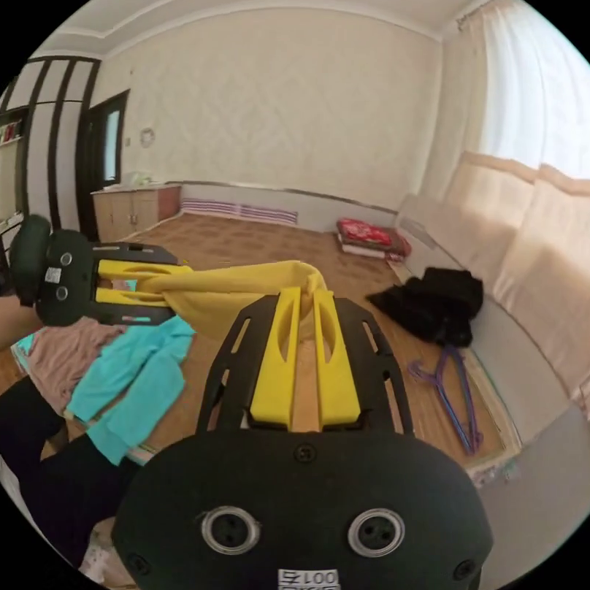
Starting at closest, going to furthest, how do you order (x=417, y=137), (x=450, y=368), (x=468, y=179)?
(x=450, y=368) < (x=468, y=179) < (x=417, y=137)

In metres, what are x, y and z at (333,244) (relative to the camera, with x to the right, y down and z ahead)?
(0.327, -0.428, 1.710)

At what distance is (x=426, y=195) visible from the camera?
1587mm

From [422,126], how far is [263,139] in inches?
63.28

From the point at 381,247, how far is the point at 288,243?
0.748 meters

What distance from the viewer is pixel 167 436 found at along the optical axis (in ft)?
1.122

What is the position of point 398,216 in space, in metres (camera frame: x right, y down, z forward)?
(1.070, -0.818, 1.889)

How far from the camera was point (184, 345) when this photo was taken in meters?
0.533

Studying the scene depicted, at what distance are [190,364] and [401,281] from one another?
4.140ft

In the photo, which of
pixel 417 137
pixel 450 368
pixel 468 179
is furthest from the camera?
pixel 417 137

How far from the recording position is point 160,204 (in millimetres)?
1728

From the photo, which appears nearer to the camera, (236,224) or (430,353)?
(430,353)

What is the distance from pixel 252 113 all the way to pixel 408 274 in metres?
2.059

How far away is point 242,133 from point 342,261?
5.330 feet

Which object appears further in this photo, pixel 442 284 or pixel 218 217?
pixel 218 217

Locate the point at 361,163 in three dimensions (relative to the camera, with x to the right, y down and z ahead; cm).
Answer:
(64.5, -129.2, 171.3)

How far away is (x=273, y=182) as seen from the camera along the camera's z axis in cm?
189.8

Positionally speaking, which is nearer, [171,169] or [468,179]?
[468,179]

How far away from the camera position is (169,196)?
1.819 meters

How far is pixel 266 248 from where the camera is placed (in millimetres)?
1418

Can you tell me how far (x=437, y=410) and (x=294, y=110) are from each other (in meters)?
2.368

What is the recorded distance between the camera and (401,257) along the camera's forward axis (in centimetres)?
159.3

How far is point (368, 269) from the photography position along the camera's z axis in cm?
134.9
